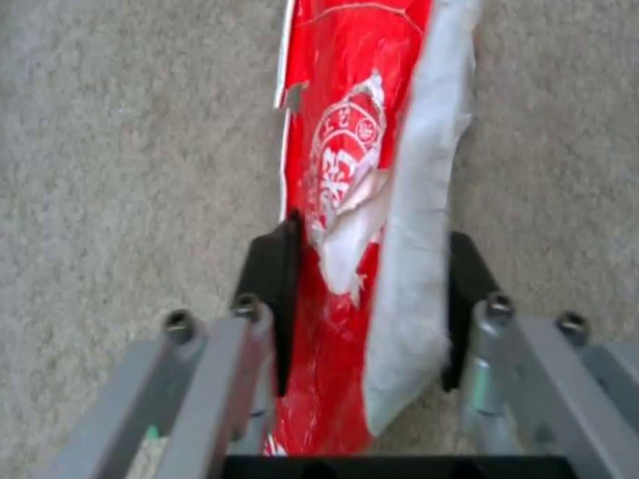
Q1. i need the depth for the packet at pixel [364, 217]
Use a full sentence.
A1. The range from the camera to the packet at pixel [364, 217] is 11.4 cm.

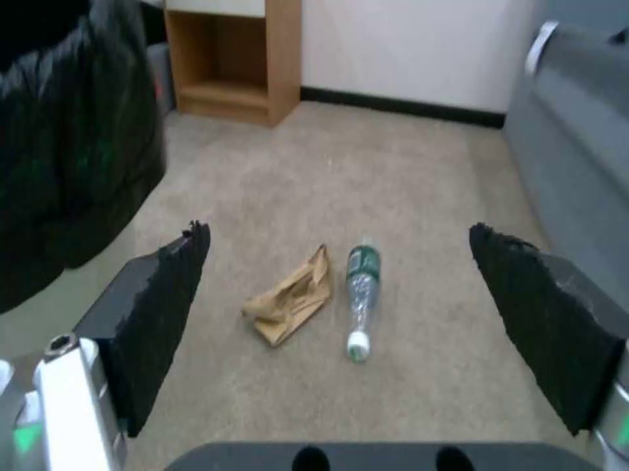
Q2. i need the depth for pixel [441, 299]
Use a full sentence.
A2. The range from the camera to pixel [441, 299] is 57.1 cm.

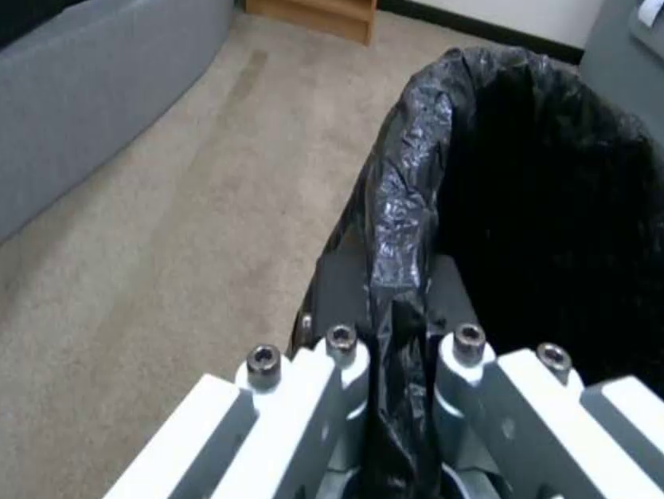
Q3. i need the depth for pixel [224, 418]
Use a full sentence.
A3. The range from the camera to pixel [224, 418] is 7.4 cm.

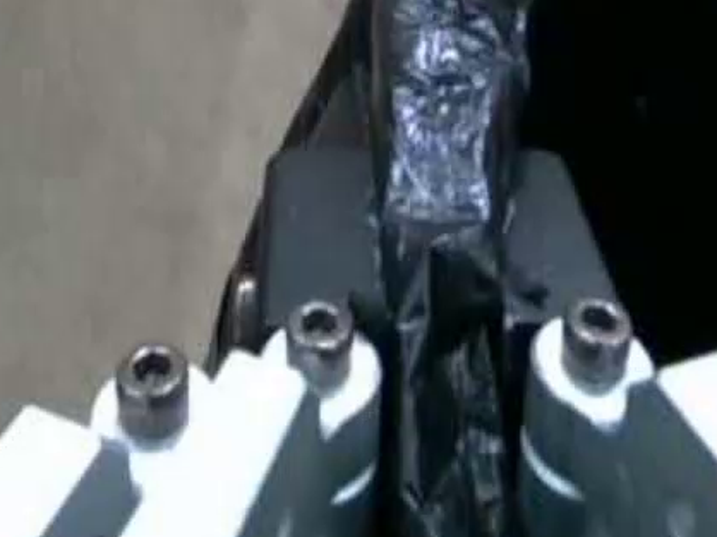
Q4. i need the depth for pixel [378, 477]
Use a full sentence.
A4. The range from the camera to pixel [378, 477] is 9.6 cm.

